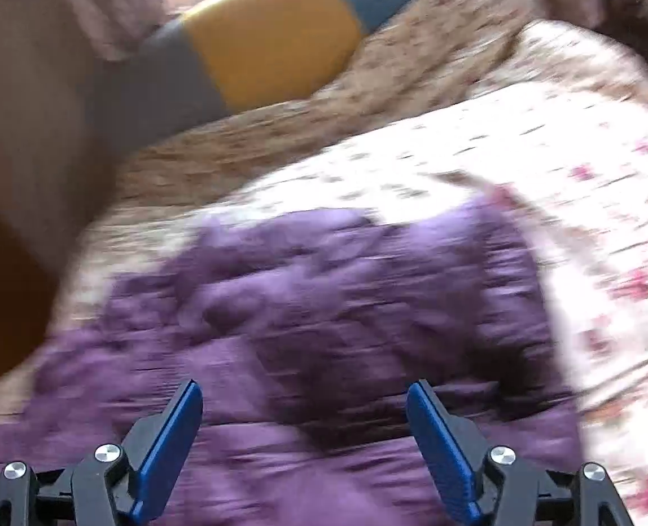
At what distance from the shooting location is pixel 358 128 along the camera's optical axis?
0.774m

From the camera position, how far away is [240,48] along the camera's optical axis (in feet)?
2.378

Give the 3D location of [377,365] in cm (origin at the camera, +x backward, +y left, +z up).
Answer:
(-15.6, -2.5, -4.7)

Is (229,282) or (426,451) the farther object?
(229,282)

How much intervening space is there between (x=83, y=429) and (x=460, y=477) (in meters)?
0.272

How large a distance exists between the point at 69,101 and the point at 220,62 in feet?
1.945

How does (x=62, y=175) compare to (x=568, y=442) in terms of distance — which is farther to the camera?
(x=62, y=175)

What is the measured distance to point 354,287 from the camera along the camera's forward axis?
189mm

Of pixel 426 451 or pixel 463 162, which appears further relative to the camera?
pixel 463 162

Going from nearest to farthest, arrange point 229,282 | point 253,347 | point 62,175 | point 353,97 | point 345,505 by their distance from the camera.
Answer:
point 345,505, point 253,347, point 229,282, point 353,97, point 62,175

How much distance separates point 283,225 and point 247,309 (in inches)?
2.77

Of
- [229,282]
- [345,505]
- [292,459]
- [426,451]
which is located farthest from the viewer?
[229,282]

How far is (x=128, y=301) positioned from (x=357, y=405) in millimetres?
251

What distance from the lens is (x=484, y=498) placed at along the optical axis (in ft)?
0.193

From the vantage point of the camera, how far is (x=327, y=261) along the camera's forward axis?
8.27 inches

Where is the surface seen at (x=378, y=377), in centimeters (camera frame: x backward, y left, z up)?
(-15.3, -2.5, -5.2)

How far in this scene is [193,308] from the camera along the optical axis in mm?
247

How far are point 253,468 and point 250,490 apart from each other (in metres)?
0.011

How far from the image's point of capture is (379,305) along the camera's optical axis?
175 millimetres

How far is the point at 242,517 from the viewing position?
0.125 meters

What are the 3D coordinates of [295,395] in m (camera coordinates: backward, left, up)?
(-0.164, 0.014, -0.065)

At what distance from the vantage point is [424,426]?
94mm

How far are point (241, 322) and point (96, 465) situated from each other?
157mm
